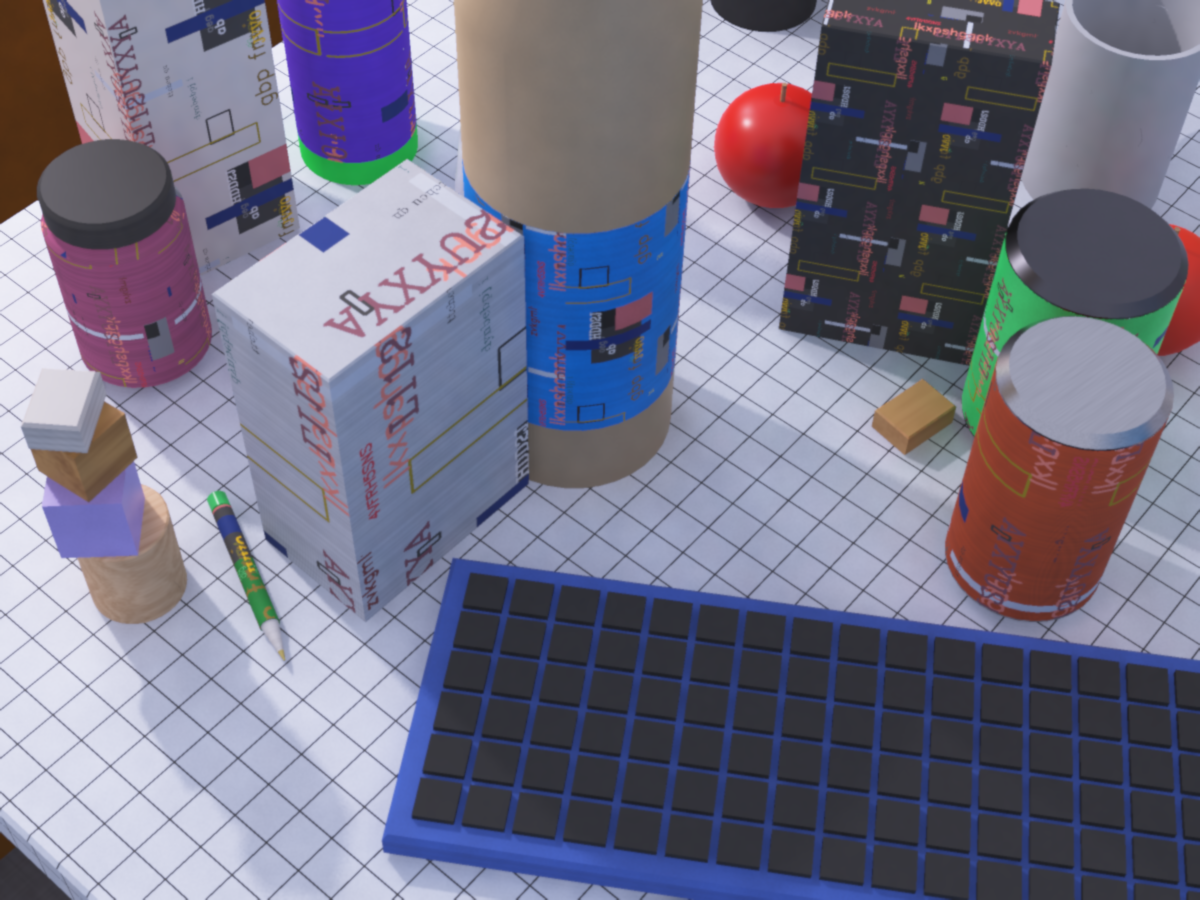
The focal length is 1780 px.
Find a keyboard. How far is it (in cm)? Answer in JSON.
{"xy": [790, 750], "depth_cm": 68.2}
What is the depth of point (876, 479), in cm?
78.7
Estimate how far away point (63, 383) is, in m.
0.653
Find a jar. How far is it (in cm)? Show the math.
Position in the image: (124, 262)
Endpoints: (89, 142), (164, 382)
Size in pixels = sqrt((164 - 89)**2 + (382 - 142)**2) = 251 px
Actual size ~ 11.1 cm
Distance = focal length * actual size / size in pixels = 1780 * 11.1 / 251 = 78.7 cm
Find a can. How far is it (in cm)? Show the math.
Position in the image: (1055, 466)
Endpoints: (975, 436), (1132, 501)
Size in pixels = sqrt((1132 - 975)**2 + (501 - 436)**2) = 170 px
Actual size ~ 6.4 cm
Distance = focal length * actual size / size in pixels = 1780 * 6.4 / 170 = 67.0 cm
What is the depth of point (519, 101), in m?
0.617
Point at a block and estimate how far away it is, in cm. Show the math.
Position in the image: (63, 410)
Endpoints: (50, 449), (76, 370)
Size in pixels = sqrt((76 - 50)**2 + (449 - 370)**2) = 83 px
Actual size ~ 3.1 cm
Distance = focal length * actual size / size in pixels = 1780 * 3.1 / 83 = 66.5 cm
